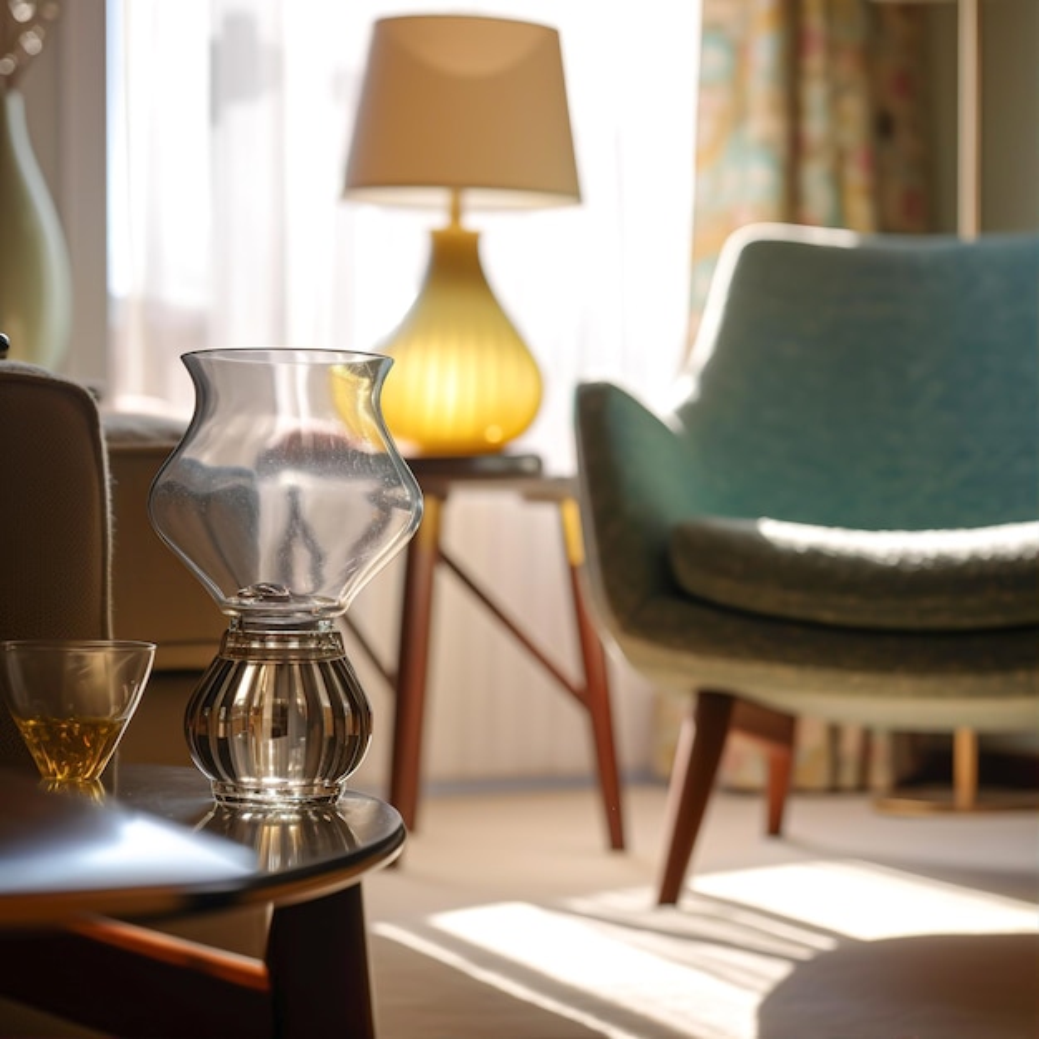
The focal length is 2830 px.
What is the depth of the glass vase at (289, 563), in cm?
142.3
